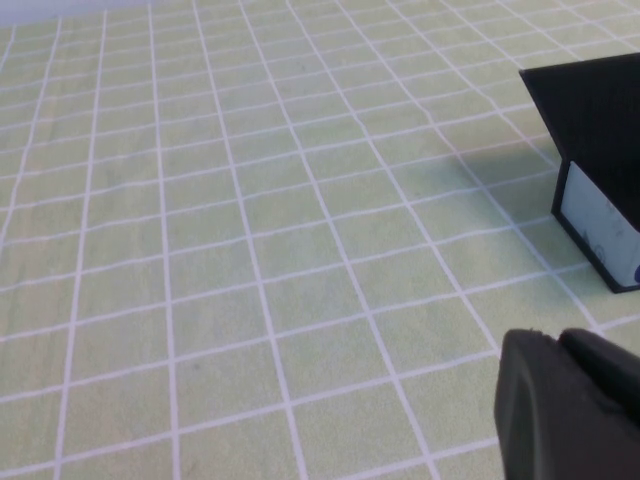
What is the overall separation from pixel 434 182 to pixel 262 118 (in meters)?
0.16

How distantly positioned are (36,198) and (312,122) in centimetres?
20.2

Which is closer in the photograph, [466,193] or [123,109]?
[466,193]

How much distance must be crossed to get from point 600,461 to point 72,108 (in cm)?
53.0

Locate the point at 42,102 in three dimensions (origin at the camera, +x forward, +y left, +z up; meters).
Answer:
(0.532, 0.239, 0.129)

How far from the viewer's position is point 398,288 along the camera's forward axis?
310 millimetres

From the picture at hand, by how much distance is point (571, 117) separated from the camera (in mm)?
325

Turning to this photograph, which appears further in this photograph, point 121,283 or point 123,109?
point 123,109

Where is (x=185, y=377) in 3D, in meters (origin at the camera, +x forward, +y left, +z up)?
(0.281, 0.060, -0.059)

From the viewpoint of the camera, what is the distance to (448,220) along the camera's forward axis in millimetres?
349

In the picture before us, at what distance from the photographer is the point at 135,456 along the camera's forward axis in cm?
25.2

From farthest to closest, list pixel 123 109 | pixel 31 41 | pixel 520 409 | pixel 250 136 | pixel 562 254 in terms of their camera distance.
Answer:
pixel 31 41, pixel 123 109, pixel 250 136, pixel 562 254, pixel 520 409

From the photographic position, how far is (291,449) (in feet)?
0.81

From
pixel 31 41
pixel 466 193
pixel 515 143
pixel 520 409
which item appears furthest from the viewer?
pixel 31 41

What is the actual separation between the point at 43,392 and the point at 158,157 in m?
0.21

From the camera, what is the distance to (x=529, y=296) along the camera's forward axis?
297 mm

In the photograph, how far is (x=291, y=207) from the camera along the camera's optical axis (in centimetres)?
37.6

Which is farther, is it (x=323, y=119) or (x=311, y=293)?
(x=323, y=119)

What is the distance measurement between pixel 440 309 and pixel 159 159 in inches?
9.58

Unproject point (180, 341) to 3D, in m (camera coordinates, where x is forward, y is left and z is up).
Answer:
(0.298, 0.067, -0.045)

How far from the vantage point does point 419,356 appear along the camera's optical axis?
27.6cm

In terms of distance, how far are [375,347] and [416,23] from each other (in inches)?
16.09

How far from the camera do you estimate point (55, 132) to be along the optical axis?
486mm
